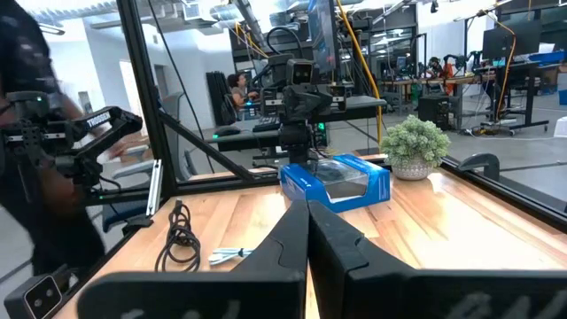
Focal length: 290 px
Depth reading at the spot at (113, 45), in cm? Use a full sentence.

The range from the camera to the spot at (113, 45) is 500.7 cm.

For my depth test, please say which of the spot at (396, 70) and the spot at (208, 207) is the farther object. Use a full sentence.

Between the spot at (208, 207) and the spot at (396, 70), the one that lies farther from the camera is the spot at (396, 70).

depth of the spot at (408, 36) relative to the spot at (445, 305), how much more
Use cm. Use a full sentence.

The depth of the spot at (408, 36) exceeds that of the spot at (445, 305) by 528.4 cm.

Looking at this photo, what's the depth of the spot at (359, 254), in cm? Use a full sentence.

The camera sees the spot at (359, 254) at a depth of 6.5 cm.

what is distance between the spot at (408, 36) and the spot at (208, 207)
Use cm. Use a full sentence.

As the crow flies, the spot at (408, 36) to the spot at (208, 207) is 583.4 cm.

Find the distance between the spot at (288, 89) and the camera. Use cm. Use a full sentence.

The camera sees the spot at (288, 89) at a depth of 54.8 cm.

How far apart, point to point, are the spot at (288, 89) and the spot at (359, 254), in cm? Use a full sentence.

The spot at (359, 254) lies at a distance from the spot at (288, 89) of about 50.9 cm.

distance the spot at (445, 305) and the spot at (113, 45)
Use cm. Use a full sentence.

Going straight from the spot at (445, 305) to the spot at (113, 45) covers 614.2 cm.

